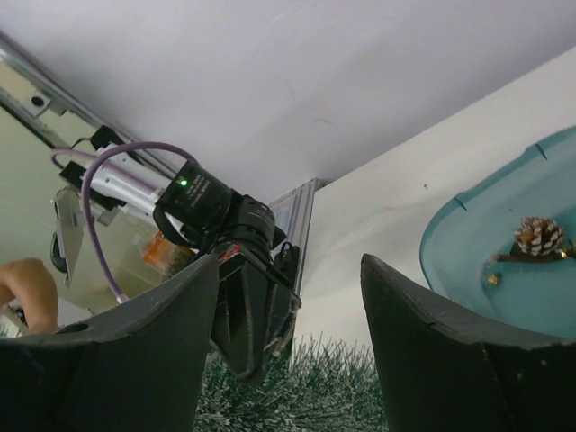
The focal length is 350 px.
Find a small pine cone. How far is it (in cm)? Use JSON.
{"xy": [538, 238], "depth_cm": 37.0}
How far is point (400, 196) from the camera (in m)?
0.62
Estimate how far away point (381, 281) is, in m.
0.11
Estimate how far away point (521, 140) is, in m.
0.51
